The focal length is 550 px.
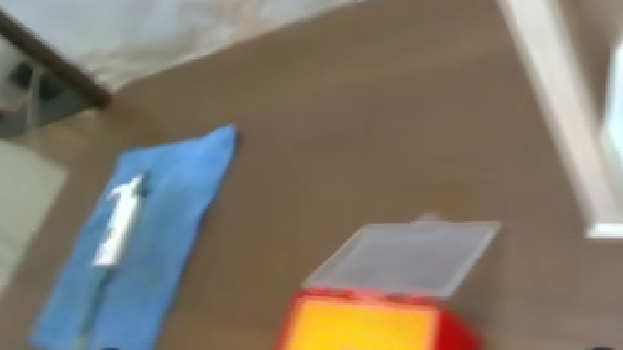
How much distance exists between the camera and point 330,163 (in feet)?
1.832

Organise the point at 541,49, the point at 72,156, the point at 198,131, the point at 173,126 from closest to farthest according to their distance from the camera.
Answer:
the point at 541,49 < the point at 198,131 < the point at 173,126 < the point at 72,156

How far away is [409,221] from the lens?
44.7 cm

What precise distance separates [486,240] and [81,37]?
89.0 centimetres

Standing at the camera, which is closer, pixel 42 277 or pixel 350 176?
pixel 350 176

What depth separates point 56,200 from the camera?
101.7cm

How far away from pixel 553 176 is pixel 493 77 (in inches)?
5.00

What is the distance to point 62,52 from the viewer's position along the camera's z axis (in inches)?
43.39

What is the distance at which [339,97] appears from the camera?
0.610 meters

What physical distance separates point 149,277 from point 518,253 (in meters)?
0.449

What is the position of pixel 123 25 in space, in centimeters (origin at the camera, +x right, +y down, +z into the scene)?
(-31.3, -25.0, 94.9)

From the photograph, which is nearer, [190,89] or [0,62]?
[190,89]

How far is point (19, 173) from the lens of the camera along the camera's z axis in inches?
70.58

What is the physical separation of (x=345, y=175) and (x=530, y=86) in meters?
0.188

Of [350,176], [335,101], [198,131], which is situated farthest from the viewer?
[198,131]

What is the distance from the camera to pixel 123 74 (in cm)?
108.8

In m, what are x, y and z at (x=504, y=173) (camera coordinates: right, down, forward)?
(0.149, -0.001, 0.411)

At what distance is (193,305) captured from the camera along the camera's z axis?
1.899ft

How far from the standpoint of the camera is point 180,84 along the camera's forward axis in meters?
0.931

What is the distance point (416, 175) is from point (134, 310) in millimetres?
375

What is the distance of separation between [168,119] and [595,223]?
0.688 metres

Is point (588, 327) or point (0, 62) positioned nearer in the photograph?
point (588, 327)

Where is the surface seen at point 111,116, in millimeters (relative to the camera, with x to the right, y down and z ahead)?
(-373, -110, 1062)
